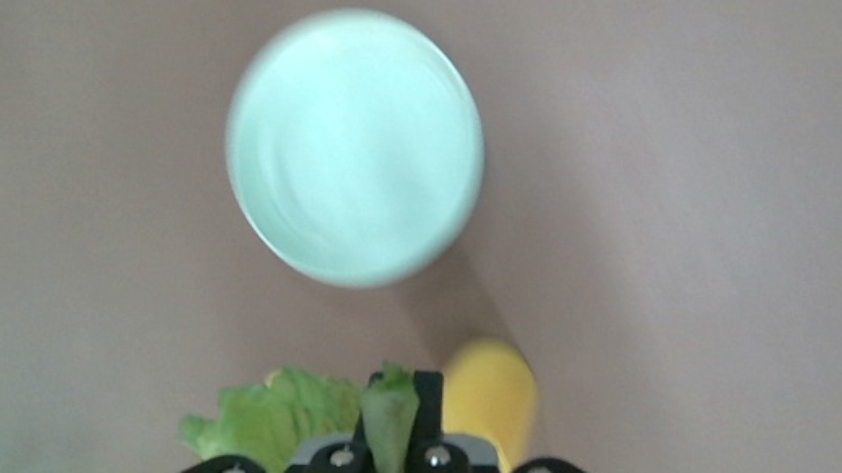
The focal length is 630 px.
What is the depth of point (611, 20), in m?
0.451
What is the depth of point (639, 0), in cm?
44.7
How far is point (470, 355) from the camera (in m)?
0.456
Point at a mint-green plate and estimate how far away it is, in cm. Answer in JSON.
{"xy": [355, 135], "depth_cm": 48.9}
